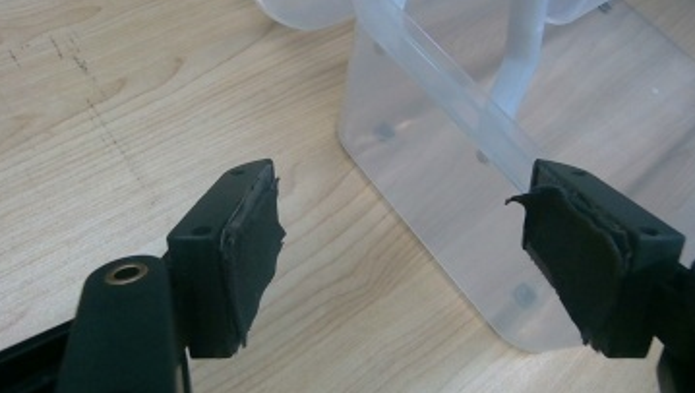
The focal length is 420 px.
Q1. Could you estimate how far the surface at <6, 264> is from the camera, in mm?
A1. 192 millimetres

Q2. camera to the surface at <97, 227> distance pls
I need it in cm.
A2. 20.4 centimetres

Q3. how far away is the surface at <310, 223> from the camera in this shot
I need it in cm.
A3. 21.9 centimetres

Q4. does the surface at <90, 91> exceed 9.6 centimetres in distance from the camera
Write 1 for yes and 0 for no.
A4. 1

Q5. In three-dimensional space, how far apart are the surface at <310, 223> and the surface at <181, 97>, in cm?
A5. 10.5 centimetres

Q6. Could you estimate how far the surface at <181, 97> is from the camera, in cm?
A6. 24.2 centimetres

